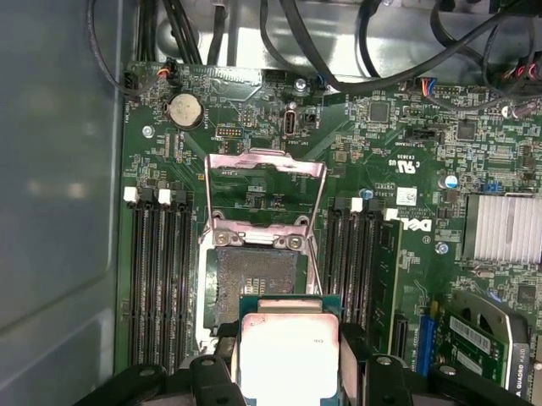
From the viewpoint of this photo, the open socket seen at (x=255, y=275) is 0.217m away.
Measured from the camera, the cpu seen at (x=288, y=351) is 0.138m away.
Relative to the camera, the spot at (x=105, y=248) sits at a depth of 0.206m.
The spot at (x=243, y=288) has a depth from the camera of 0.218m.
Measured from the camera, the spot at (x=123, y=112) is 0.214m away.
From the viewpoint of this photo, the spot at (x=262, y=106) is 0.215m away.
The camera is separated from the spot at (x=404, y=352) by 0.221m.
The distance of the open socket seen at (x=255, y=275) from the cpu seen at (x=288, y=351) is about 0.083m.
